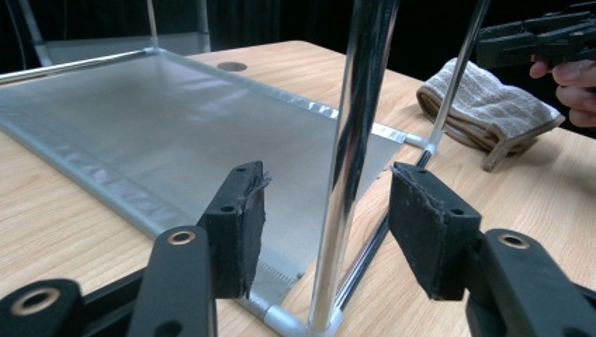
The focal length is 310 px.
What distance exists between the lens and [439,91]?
387mm

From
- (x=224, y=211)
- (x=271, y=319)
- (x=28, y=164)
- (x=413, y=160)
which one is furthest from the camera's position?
(x=413, y=160)

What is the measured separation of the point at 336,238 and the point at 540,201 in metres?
0.28

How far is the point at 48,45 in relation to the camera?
1.26 meters

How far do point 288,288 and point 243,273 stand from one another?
12.1 centimetres

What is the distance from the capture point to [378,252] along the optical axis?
21.6 cm

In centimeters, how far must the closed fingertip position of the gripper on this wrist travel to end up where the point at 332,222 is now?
1.9

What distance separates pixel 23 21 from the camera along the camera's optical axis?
119.1 centimetres

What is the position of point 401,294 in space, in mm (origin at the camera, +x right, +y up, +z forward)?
(65, -79, 191)

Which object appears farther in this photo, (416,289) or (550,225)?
(550,225)

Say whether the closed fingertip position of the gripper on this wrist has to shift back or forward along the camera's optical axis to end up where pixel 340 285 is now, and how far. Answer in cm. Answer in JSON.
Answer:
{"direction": "forward", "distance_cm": 7.9}

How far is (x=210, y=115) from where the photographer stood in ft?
1.17

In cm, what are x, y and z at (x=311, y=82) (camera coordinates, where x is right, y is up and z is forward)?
(2.2, 13.8, 48.6)

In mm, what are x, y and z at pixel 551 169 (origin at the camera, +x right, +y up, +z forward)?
(286, -1, 340)

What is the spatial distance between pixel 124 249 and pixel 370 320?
0.526 feet

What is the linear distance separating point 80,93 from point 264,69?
26.6 centimetres

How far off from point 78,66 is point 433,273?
522 millimetres

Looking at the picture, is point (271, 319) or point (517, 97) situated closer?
point (271, 319)

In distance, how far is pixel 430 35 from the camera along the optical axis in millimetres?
1000

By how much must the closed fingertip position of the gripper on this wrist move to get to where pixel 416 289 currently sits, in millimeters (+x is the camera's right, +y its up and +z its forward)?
(66, -71, 82)

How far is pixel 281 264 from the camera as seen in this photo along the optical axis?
0.656 ft

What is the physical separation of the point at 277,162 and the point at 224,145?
6.0 centimetres

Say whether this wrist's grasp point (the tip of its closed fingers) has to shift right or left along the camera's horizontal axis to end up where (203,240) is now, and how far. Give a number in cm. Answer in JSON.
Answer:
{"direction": "left", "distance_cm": 3.1}

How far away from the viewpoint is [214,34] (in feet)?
6.67

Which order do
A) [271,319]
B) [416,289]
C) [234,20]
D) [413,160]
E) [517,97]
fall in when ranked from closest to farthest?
[271,319] < [416,289] < [413,160] < [517,97] < [234,20]

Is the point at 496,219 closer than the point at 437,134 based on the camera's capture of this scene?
Yes

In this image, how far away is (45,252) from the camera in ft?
0.62
